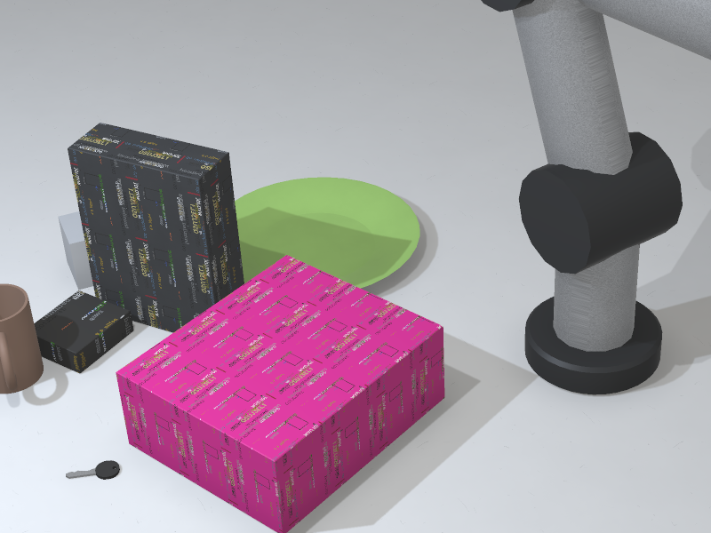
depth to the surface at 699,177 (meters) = 1.80
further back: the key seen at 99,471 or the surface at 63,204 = surface at 63,204
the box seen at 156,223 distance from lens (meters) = 1.52
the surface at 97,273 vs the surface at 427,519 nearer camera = surface at 427,519
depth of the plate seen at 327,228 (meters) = 1.75
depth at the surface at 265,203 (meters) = 1.78
